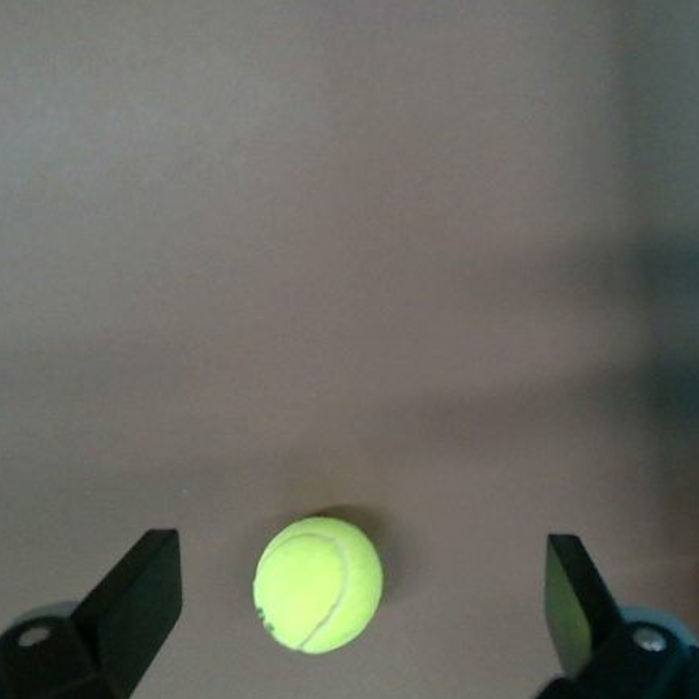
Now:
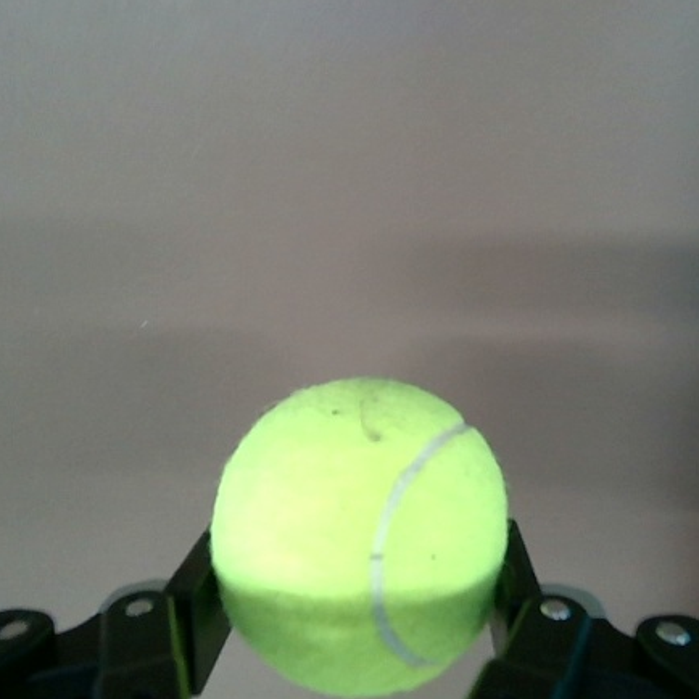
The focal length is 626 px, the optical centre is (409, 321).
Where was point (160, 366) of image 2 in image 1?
[195, 545]
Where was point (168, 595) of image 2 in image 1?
on the gripper
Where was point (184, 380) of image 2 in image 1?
[214, 552]
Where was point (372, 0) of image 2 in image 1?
[291, 279]
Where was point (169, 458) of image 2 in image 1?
[214, 610]
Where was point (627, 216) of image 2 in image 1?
[502, 380]
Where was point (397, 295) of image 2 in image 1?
[352, 465]
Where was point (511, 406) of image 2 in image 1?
[454, 527]
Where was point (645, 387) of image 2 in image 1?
[550, 495]
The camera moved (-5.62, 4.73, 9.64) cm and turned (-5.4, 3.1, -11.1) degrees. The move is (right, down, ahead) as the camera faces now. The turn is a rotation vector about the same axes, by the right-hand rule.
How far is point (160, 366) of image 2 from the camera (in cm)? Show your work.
Same point in image 1: (195, 545)
Lens distortion: small
Without the rotation = (195, 545) rotated by (5.4, -3.1, 11.1) degrees = (129, 437)
Parallax in y = 437 - 366 = 71 px
Pixels from centre = 437 - 321 = 116 px
Depth = (focal length * move down - pixels from centre * move ahead) / parallax = (626 * 4.73 - 116 * 9.64) / 71 = (2960.98 - 1118.24) / 71 = 1842.74 / 71 = 26.0 cm
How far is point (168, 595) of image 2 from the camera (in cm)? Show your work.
Same point in image 1: it moves with the camera, so can't triangulate
Estimated depth: about 11.8 cm
